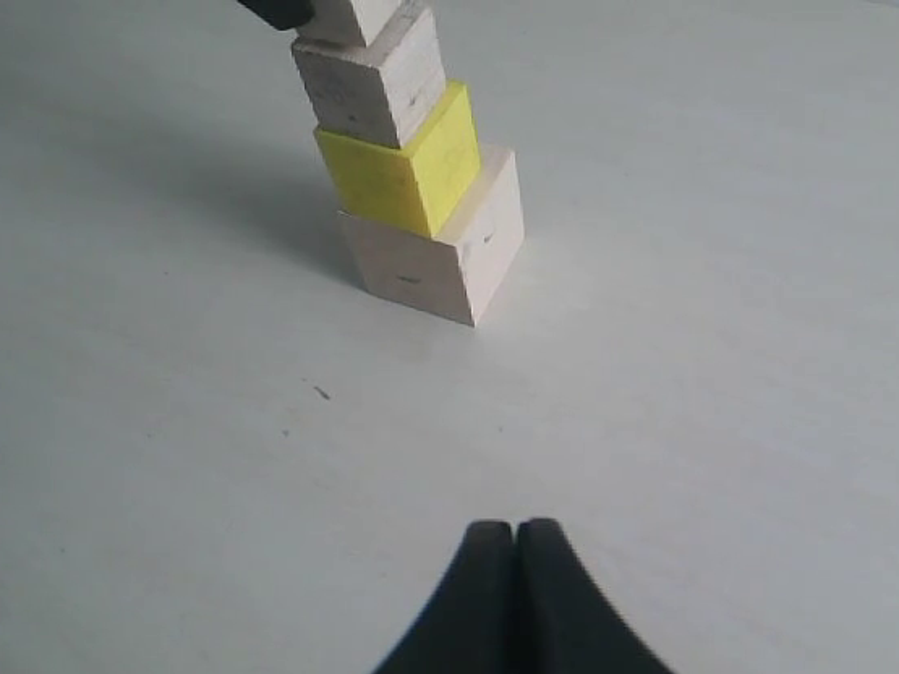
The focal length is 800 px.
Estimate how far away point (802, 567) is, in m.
0.41
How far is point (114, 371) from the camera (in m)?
0.53
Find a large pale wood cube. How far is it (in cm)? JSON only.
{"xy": [447, 274], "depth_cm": 47.2}
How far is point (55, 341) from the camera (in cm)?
54.9
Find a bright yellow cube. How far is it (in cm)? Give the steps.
Pixel: (407, 187)
Opposite edges: (341, 194), (478, 146)
Span in pixels = √((478 - 341)² + (194 - 146)²) = 145 px
Real span ≈ 8.2 cm
Depth = focal length × real span / span in pixels = 800 × 8.2 / 145 = 45.2 cm
